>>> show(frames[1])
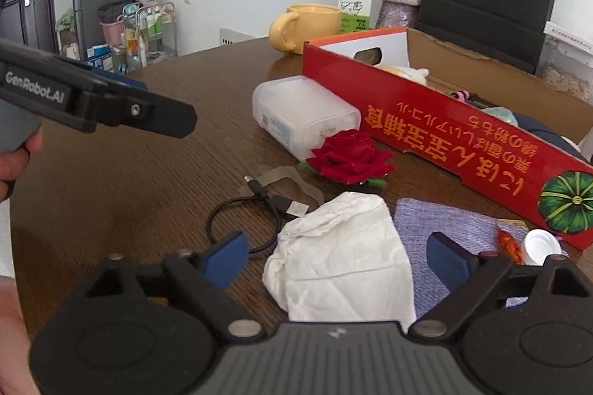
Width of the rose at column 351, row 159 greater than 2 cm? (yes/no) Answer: Yes.
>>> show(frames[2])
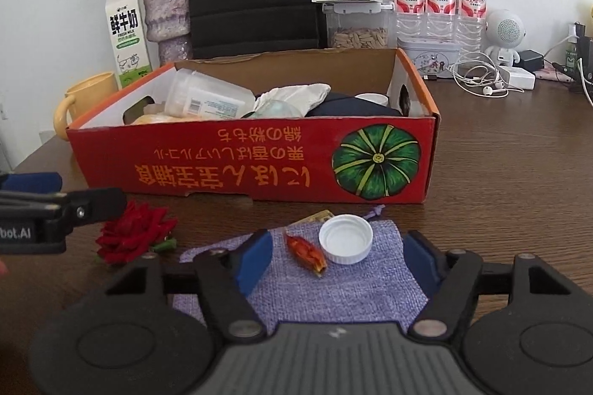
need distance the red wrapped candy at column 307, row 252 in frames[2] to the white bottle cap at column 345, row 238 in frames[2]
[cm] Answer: Approximately 2.3 cm.
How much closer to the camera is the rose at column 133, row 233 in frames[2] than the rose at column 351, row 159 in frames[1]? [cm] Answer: 5.7 cm.
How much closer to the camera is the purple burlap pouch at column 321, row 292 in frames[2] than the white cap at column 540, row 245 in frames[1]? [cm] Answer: 2.8 cm.
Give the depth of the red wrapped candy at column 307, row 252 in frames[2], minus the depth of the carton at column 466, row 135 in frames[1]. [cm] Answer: -7.1 cm.
